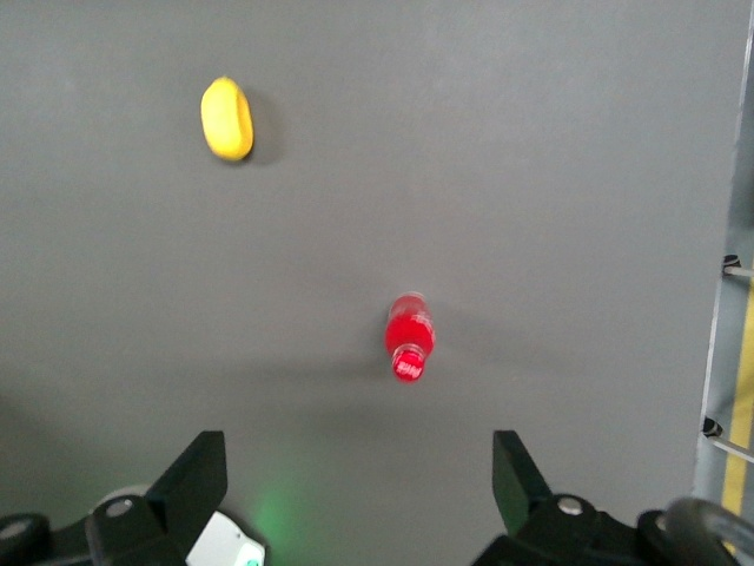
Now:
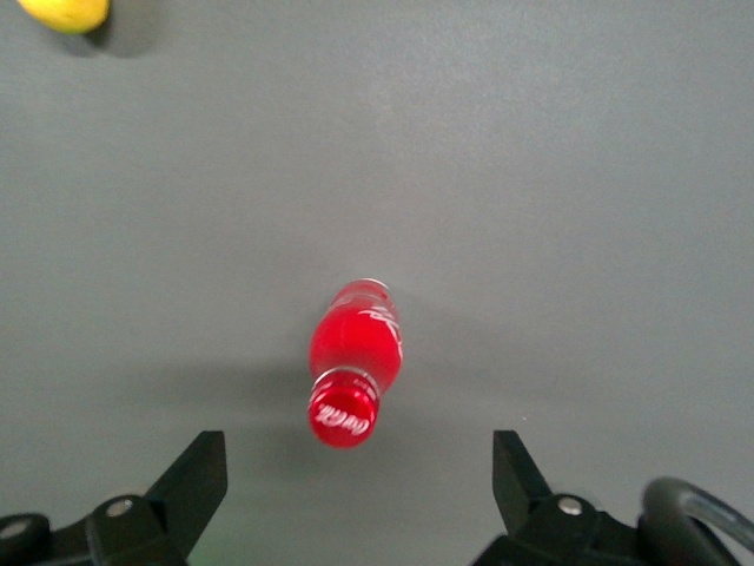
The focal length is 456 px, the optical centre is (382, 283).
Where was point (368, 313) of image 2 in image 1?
[416, 318]
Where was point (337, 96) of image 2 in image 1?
[390, 182]
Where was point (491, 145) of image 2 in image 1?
[487, 207]
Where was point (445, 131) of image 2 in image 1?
[458, 200]
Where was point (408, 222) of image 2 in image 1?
[436, 257]
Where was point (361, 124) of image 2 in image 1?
[405, 198]
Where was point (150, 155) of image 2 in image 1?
[277, 223]
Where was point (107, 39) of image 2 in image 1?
[252, 157]
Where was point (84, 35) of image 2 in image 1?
[238, 155]
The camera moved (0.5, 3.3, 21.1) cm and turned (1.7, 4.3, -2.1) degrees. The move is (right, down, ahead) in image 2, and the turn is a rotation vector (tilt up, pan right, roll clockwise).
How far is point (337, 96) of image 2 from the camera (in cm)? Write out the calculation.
Match in image 1: (390, 182)
Lens distortion: small
Without the rotation = (390, 182) rotated by (-1.7, -4.3, 2.1) degrees = (359, 196)
Shift in y = 196 - 96 = 100 px
Pixels from centre = 196 - 283 = -87 px
Depth = (focal length × move down - pixels from centre × move ahead) / shift = (456 × 3.3 - (-87) × 21.1) / 100 = (1504.8 - (-1835.7)) / 100 = 3340.5 / 100 = 33.4 cm
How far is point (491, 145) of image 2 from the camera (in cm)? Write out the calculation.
Match in image 1: (487, 207)
Lens distortion: small
Without the rotation = (487, 207) rotated by (-1.7, -4.3, 2.1) degrees = (454, 225)
Shift in y = 225 - 145 = 80 px
Pixels from centre = 225 - 283 = -58 px
Depth = (focal length × move down - pixels from centre × move ahead) / shift = (456 × 3.3 - (-58) × 21.1) / 80 = (1504.8 - (-1223.8)) / 80 = 2728.6 / 80 = 34.1 cm
